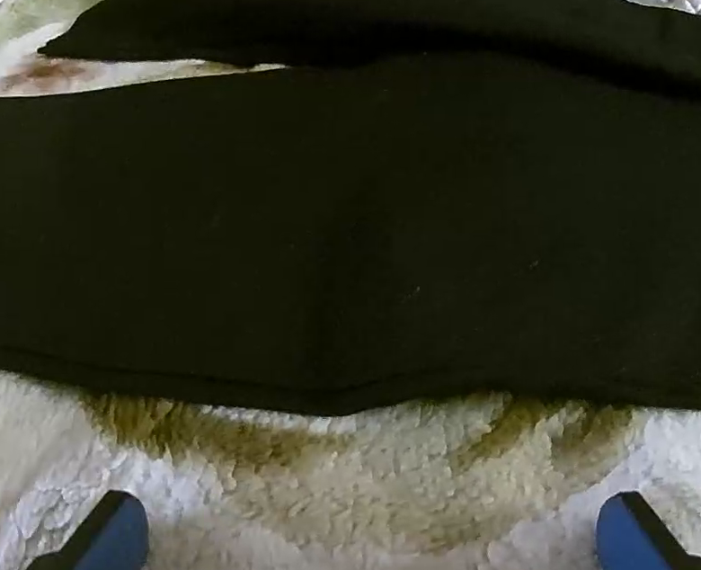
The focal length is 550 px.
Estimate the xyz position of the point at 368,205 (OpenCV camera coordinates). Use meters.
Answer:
(0.006, -0.025, 0.169)

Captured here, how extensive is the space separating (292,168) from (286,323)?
6.5 cm

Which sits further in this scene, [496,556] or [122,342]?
[122,342]

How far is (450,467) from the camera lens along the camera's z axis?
4.63 inches

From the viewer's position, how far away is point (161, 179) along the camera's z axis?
7.20 inches

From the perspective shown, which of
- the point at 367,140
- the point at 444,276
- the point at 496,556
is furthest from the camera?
the point at 367,140

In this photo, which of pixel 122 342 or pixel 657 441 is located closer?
pixel 657 441

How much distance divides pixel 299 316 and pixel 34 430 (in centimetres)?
7.7

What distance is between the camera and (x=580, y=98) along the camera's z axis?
218 millimetres

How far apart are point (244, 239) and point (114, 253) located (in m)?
0.041

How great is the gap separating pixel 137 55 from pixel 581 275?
0.848 ft

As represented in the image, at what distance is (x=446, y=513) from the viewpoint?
11.0cm

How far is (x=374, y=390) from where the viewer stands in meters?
0.128

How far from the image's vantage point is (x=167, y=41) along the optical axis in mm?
278

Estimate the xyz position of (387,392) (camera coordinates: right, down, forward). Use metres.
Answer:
(0.009, 0.025, 0.128)

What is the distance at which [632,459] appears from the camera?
0.374 ft

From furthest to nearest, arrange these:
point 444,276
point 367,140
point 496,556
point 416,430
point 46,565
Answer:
point 367,140, point 444,276, point 416,430, point 496,556, point 46,565

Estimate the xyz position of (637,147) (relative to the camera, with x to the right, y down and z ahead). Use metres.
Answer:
(0.111, -0.056, 0.191)

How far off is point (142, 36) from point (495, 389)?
279mm

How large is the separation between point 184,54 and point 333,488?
24.7 cm

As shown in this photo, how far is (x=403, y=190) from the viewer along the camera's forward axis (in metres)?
0.173

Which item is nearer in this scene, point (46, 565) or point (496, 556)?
point (46, 565)

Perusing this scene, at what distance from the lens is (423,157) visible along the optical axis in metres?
0.184
